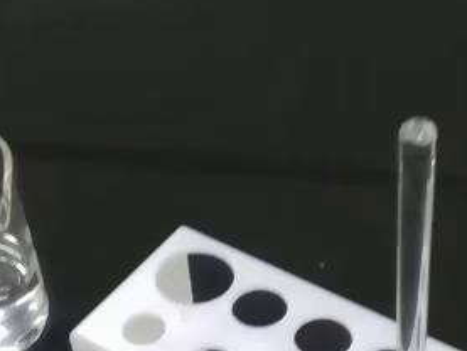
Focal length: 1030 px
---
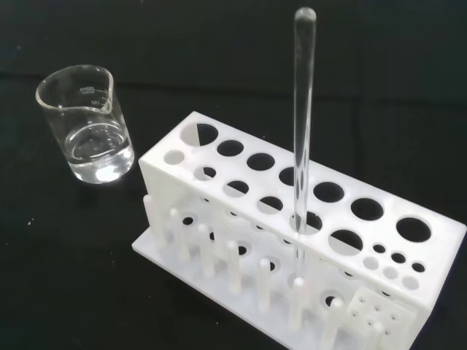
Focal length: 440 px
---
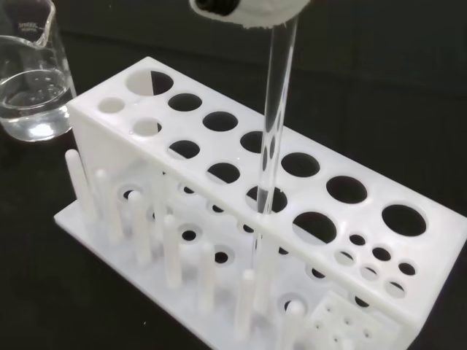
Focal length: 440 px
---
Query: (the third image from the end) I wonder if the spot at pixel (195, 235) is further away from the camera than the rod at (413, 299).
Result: Yes
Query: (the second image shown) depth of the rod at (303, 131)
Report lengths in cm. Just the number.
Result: 21.4
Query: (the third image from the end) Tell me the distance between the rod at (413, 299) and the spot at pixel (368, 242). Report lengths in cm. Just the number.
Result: 29.3
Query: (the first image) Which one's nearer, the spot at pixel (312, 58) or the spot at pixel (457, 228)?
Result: spot at pixel (457, 228)
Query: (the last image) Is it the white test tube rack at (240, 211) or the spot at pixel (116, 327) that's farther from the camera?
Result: spot at pixel (116, 327)
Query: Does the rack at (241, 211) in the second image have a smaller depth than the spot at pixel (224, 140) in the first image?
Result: Yes
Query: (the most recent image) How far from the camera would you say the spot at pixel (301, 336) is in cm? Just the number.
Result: 25.4
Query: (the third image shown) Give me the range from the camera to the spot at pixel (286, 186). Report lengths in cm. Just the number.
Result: 23.2
